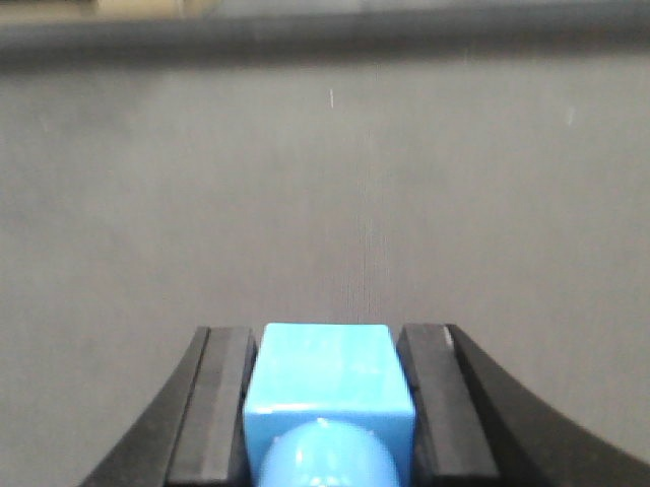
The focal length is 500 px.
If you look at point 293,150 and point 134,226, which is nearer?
point 134,226

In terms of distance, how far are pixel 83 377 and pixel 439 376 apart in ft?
1.261

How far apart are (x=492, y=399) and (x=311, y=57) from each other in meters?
0.740

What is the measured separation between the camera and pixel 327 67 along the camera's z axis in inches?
29.44

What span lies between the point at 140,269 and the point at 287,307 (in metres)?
0.154

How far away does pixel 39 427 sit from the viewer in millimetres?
376

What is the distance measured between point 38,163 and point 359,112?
1.330 feet

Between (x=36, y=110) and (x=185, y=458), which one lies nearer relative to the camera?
(x=185, y=458)

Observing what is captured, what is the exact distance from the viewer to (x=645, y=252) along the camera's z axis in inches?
17.89

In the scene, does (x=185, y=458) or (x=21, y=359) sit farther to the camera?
(x=21, y=359)

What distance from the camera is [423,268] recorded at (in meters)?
0.459

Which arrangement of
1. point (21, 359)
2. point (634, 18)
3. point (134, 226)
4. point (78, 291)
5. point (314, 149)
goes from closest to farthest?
1. point (21, 359)
2. point (78, 291)
3. point (134, 226)
4. point (314, 149)
5. point (634, 18)

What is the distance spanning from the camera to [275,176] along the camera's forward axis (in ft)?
1.889

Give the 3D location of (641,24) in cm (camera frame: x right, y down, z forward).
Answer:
(43.4, -27.6, 68.9)

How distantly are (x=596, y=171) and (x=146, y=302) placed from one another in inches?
18.66

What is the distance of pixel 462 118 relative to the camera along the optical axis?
63.0 centimetres

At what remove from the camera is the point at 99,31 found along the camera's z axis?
765 millimetres

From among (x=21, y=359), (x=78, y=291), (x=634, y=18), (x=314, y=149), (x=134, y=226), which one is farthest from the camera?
(x=634, y=18)

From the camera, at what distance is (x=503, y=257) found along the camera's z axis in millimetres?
462

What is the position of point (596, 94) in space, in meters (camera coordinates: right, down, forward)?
(0.346, -0.167, 0.642)

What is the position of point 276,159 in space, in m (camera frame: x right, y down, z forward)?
(-0.055, -0.080, 0.598)

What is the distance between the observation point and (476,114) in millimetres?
633

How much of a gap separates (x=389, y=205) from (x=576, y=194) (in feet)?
0.620
